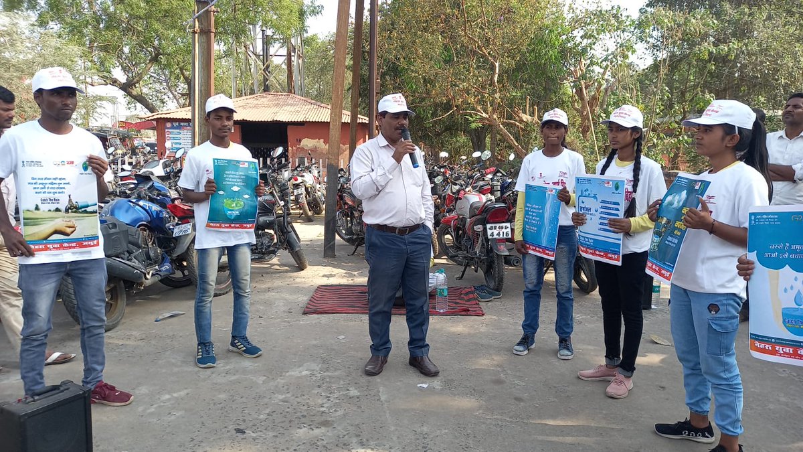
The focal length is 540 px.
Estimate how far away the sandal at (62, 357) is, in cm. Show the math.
Edge pixels: (45, 359), (75, 356)
Actual span ≈ 22.7 cm
Apparent span = sqrt((75 - 45)^2 + (359 - 356)^2) = 30 px
Distance = focal length * actual span / apparent span = 540 * 22.7 / 30 = 408.6 cm
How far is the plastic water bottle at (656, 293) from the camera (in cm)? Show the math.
Edge pixels: (657, 279), (655, 308)
Actual span ≈ 31.5 cm
Apparent span = sqrt((657 - 655)^2 + (308 - 279)^2) = 29 px
Distance = focal length * actual span / apparent span = 540 * 31.5 / 29 = 586.6 cm
